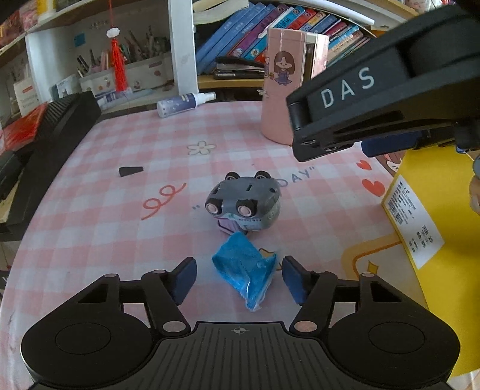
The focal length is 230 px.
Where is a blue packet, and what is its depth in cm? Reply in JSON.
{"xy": [245, 270], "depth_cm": 15.3}
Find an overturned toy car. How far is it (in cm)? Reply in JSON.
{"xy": [244, 204], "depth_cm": 16.5}
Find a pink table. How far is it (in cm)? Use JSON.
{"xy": [90, 216], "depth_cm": 21.1}
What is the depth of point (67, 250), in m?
0.178
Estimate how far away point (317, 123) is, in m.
0.066
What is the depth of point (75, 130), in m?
0.325
